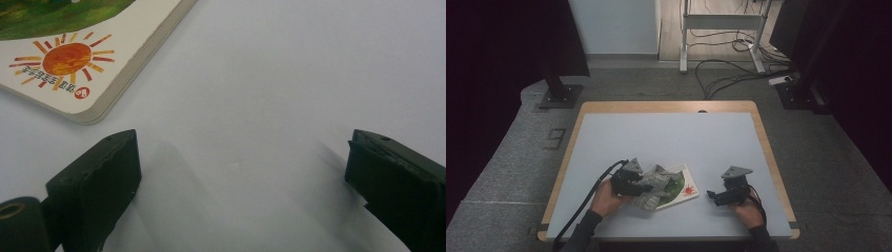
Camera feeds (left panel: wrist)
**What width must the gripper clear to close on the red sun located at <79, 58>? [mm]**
22 mm

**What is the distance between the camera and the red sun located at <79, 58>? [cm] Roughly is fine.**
11 cm

